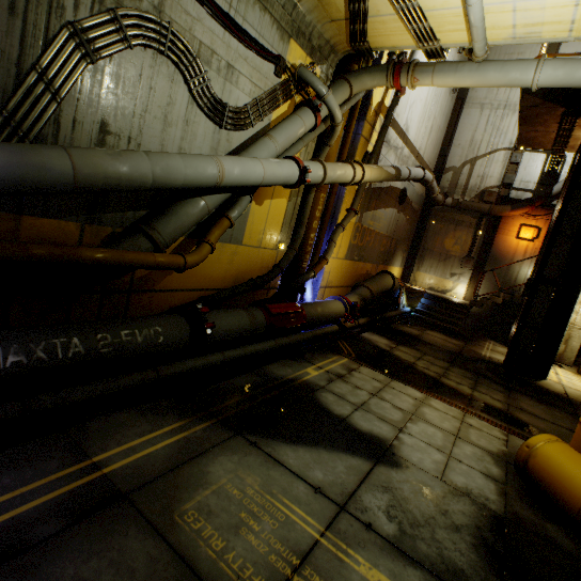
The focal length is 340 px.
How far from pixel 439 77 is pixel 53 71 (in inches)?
287

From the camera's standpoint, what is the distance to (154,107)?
205 inches

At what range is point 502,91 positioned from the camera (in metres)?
16.5

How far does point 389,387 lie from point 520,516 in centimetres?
308

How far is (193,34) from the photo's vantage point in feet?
17.5

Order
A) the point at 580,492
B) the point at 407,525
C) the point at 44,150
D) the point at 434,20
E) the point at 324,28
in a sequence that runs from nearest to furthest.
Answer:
the point at 44,150
the point at 407,525
the point at 580,492
the point at 434,20
the point at 324,28

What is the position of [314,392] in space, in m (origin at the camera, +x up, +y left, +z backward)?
(-1.76, -0.43, -6.03)

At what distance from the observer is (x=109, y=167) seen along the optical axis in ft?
12.6

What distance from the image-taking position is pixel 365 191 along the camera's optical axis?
479 inches

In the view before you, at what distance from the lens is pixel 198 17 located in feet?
17.4

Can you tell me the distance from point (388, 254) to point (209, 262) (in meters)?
11.2

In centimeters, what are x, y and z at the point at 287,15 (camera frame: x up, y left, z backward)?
(558, 5, -670)

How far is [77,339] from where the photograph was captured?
4274 mm

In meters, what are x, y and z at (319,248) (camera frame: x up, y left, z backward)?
(1.38, -0.95, -10.84)

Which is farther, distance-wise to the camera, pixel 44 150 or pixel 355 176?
pixel 355 176

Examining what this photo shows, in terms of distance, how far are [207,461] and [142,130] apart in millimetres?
4717

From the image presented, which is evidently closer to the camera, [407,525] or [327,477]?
[407,525]

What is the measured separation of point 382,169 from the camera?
9.91m

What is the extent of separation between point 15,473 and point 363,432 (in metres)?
4.10

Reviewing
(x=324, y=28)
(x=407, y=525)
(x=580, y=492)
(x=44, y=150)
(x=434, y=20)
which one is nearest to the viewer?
(x=44, y=150)

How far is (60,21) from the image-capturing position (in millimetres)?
4016

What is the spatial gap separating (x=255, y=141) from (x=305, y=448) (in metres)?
5.36

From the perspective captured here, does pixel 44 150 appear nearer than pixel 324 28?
Yes
